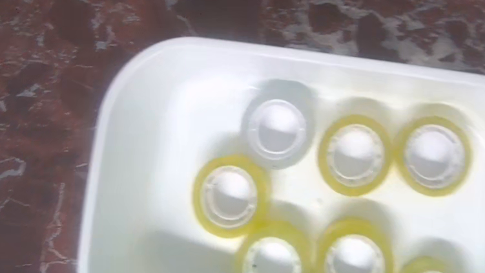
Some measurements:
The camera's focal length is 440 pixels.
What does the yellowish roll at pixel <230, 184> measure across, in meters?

0.049 m

